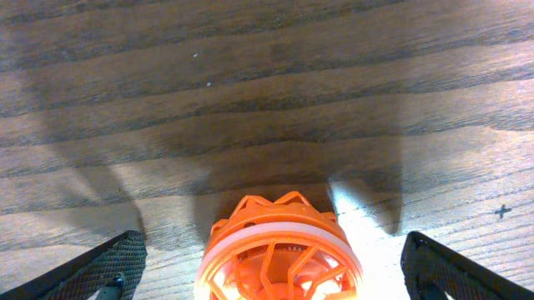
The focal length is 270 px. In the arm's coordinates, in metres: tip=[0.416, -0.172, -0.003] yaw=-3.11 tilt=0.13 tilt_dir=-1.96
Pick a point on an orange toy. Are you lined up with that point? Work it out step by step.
Orange toy: pixel (279, 249)
Where the gripper would land: (266, 246)
Offset right in the image ≈ 0.003 m
Offset up in the image ≈ 0.013 m
Image right, in the arm's axes = (cos(yaw), sin(yaw)) = (cos(-3.11), sin(-3.11)) = (-1.000, -0.032)
Image up, in the arm's axes = (-sin(yaw), cos(yaw)) = (0.032, -1.000)
Move = offset right * image right + offset up * image up = 0.003 * (-1.000, -0.032) + 0.013 * (0.032, -1.000) = (-0.003, -0.013) m
Goal = tip + move = (0.416, -0.172) + (-0.003, -0.013) = (0.413, -0.185) m
Distance to move = sqrt((-0.003)^2 + (-0.013)^2) = 0.013 m
Lined up (within 0.02 m)? 0.013 < 0.02, so yes
